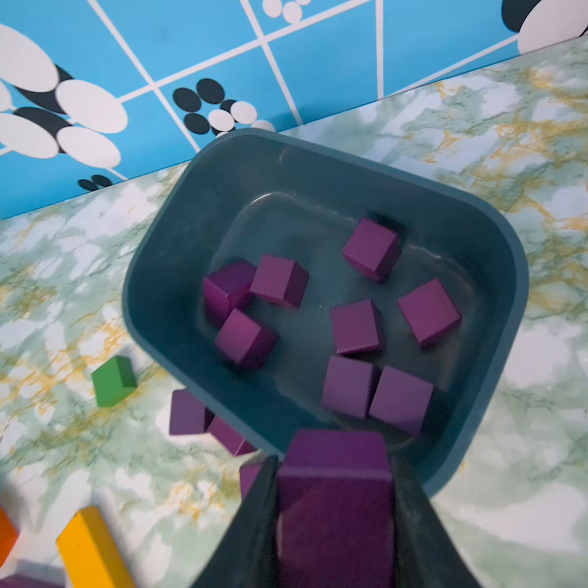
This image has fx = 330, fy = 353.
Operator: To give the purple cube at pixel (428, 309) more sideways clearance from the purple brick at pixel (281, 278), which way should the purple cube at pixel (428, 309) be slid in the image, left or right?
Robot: Right.
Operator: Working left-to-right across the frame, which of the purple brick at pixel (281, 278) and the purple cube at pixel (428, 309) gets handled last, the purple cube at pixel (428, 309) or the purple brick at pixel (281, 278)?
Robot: The purple cube.
